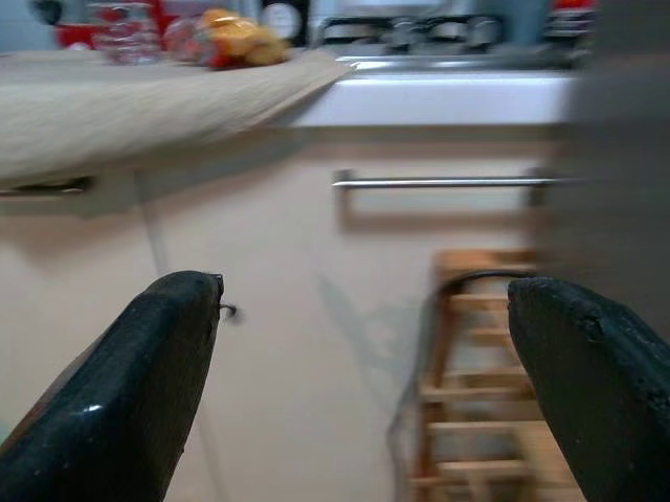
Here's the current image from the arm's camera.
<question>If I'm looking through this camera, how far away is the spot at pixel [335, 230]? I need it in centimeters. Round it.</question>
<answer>45</answer>
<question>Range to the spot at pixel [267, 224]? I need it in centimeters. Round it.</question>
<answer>45</answer>
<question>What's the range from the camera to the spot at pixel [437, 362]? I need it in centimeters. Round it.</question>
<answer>51</answer>
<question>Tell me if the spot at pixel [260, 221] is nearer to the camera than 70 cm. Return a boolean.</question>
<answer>true</answer>
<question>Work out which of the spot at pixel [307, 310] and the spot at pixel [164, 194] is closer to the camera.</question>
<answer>spot at pixel [164, 194]</answer>
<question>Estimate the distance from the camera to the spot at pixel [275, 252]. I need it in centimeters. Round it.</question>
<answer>47</answer>
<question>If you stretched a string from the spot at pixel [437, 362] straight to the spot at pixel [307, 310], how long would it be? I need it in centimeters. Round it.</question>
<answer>17</answer>
